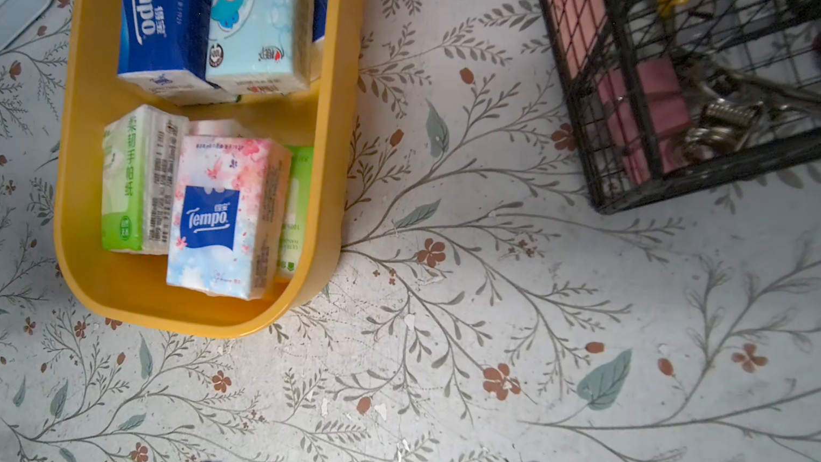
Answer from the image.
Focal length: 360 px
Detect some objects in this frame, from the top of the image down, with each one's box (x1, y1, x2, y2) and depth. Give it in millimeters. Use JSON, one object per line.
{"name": "green tissue pack", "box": [101, 105, 189, 255], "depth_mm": 193}
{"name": "pink floral tissue pack", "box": [167, 135, 292, 300], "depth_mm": 179}
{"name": "green tissue pack", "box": [277, 147, 314, 281], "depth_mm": 201}

